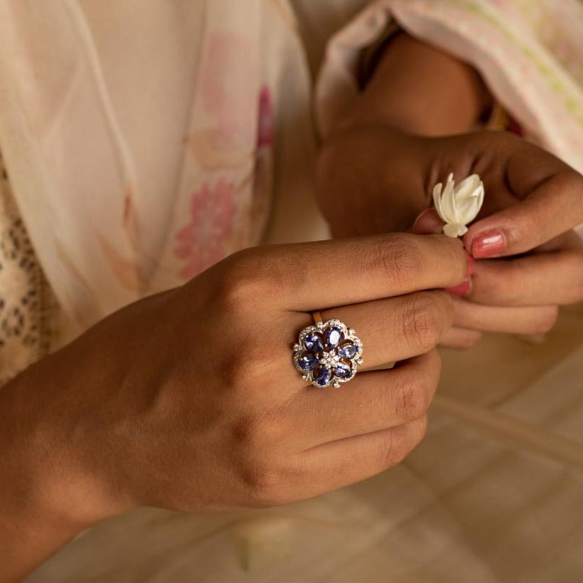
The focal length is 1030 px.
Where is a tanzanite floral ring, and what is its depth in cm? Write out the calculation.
Position in the image: (327, 353)
Edges: (318, 312), (335, 387)
Apparent span = √((335 - 318)² + (387 - 312)²) = 77 px
True span ≈ 2.2 cm
Distance = focal length × true span / apparent span = 1030 × 2.2 / 77 = 29.4 cm
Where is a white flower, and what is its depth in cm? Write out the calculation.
Position in the image: (458, 203)
Edges: (446, 234), (472, 174)
Apparent span = √((472 - 446)² + (234 - 174)²) = 65 px
True span ≈ 2.0 cm
Distance = focal length × true span / apparent span = 1030 × 2.0 / 65 = 31.7 cm
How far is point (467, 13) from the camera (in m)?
0.429
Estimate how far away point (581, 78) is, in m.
0.474
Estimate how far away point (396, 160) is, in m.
0.377
